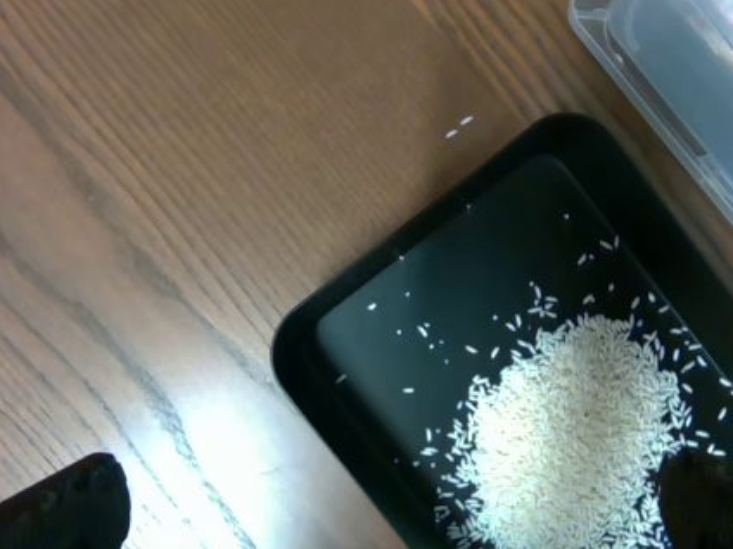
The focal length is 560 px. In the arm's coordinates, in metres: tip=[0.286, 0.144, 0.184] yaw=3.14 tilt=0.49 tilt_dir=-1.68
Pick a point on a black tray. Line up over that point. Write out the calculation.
Black tray: pixel (560, 195)
Spot straight below the gripper: (365, 362)
Error right in the image ≈ 0.099 m
Error up in the image ≈ 0.086 m
Image right, in the arm's axes = (cos(yaw), sin(yaw)) = (cos(3.14), sin(3.14)) = (-1.000, 0.002)
Image up, in the arm's axes = (-sin(yaw), cos(yaw)) = (-0.002, -1.000)
Move = error right * image right + error up * image up = 0.099 * (-1.000, 0.002) + 0.086 * (-0.002, -1.000) = (-0.099, -0.086) m
New position = tip + move = (0.286, 0.144) + (-0.099, -0.086) = (0.187, 0.058) m
Distance to move = sqrt((-0.099)^2 + (-0.086)^2) = 0.131 m
Already lined up (within 0.02 m)? 0.131 >= 0.02, so no
